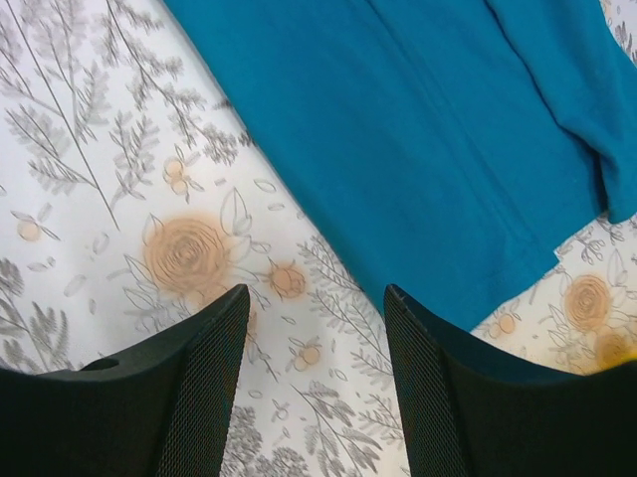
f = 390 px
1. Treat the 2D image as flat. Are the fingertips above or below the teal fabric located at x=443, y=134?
below
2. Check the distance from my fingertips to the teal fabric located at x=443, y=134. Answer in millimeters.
145 mm
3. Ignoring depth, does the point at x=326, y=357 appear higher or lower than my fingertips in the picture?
lower
